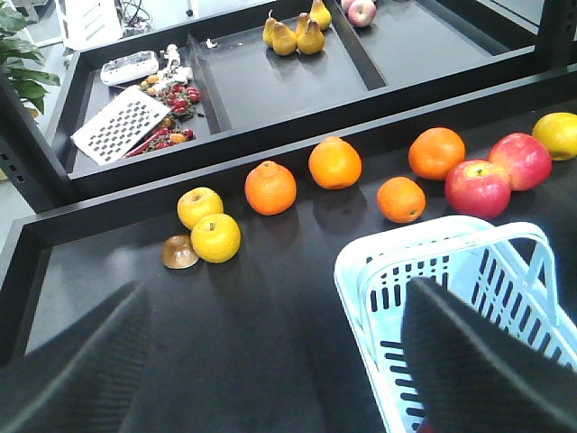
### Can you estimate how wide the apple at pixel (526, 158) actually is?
8.8 centimeters

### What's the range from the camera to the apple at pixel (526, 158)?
Roughly 68.0 centimeters.

